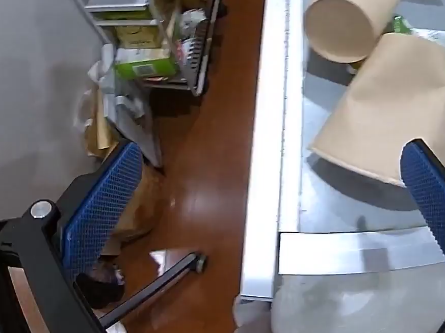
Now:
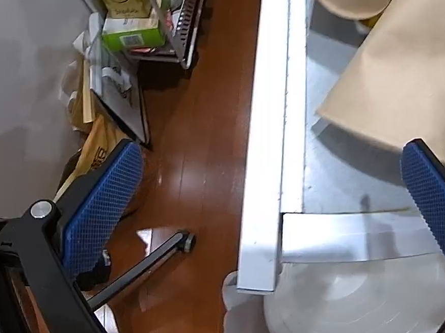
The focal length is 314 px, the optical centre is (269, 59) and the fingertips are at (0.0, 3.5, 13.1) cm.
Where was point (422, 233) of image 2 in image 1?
[412, 249]
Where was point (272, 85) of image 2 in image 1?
[271, 122]
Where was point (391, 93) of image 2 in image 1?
[373, 131]
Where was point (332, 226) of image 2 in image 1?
[327, 243]
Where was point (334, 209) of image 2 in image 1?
[326, 229]
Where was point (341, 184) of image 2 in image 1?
[334, 208]
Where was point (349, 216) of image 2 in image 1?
[342, 235]
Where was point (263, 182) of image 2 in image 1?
[263, 205]
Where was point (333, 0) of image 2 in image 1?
[323, 47]
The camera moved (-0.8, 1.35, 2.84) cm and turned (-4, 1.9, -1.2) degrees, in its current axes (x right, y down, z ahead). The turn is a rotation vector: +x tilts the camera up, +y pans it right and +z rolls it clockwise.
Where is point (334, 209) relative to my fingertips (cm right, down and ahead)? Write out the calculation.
Same point in image 1: (326, 229)
Lens distortion: large, but it has little effect on this depth
With the camera's turn undone = (326, 229) rotated by (4, -1.9, 1.2) degrees = (310, 202)
Parallax in x = 310 - 334 = -24 px
Pixels from centre = 310 - 269 = 41 px
Depth = (focal length × move right - pixels from centre × move ahead) / parallax = (314 × (-0.8) - 41 × 2.84) / (-24) = (-251.2 - 116.44) / (-24) = -367.64 / (-24) = 15.3 cm
Right of the camera ≈ 3.5 cm
Down from the camera ≈ 8.1 cm
From the fingertips = (right, down, depth) - fingertips = (3.5, 8.1, 15.3) - (0.0, 3.5, 13.1) = (3.5, 4.6, 2.2) cm
Would closing now pinch that exact spot? no
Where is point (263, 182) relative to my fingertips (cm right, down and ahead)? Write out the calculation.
Same point in image 1: (263, 205)
Lens distortion: too large to triangulate
Depth by eye ≈ 15.3 cm
Right of the camera ≈ -0.3 cm
Down from the camera ≈ 6.3 cm
From the fingertips = (right, down, depth) - fingertips = (-0.3, 6.3, 15.3) - (0.0, 3.5, 13.1) = (-0.3, 2.8, 2.2) cm
Would closing now pinch that exact spot? no
